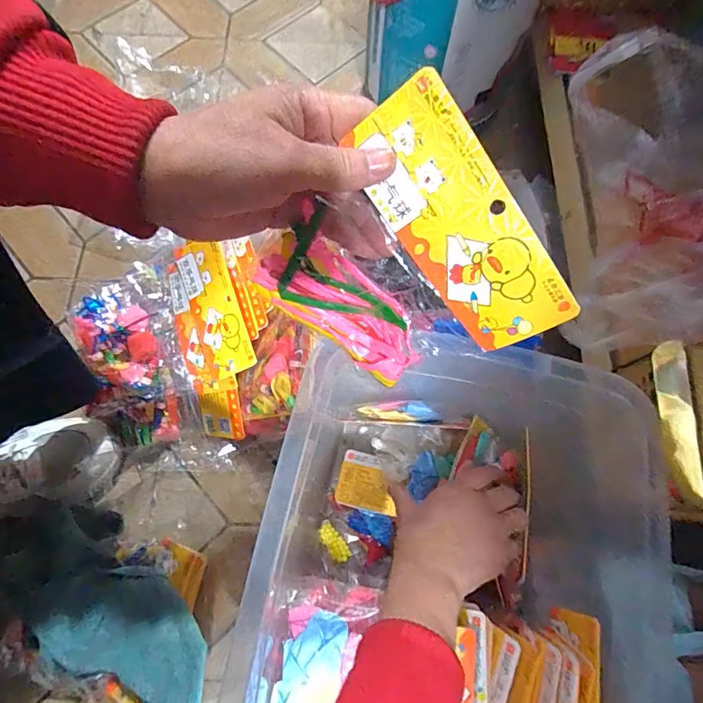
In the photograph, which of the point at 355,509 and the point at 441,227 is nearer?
the point at 441,227

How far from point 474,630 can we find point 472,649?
0.01 metres

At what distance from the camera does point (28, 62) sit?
187mm

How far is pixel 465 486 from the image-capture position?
39.0cm

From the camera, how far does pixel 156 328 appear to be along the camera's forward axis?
1.549ft

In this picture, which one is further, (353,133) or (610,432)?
(610,432)

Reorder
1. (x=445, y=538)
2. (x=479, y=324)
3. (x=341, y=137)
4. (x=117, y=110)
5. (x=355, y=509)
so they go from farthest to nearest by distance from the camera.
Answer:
(x=355, y=509) → (x=445, y=538) → (x=479, y=324) → (x=341, y=137) → (x=117, y=110)

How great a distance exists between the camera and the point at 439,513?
14.57 inches

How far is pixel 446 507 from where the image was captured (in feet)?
1.23

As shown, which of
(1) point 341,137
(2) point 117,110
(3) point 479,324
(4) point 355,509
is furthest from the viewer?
(4) point 355,509

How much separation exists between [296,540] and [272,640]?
11.0cm

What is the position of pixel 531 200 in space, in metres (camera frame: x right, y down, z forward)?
(0.210, -0.176, 0.513)

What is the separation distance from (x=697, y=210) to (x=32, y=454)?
0.66 metres

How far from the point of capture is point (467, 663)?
34.5 centimetres

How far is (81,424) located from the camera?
489 mm

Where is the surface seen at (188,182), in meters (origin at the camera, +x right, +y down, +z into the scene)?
(-0.074, -0.077, 0.200)

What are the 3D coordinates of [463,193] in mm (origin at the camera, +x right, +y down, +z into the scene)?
(58, -82, 229)

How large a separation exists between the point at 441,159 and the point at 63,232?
1.890 feet

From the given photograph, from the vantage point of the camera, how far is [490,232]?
233 millimetres

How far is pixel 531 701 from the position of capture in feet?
1.11

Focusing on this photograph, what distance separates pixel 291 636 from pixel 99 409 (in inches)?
11.32

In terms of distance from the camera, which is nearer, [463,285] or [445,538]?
[463,285]

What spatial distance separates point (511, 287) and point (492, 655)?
1.006 ft
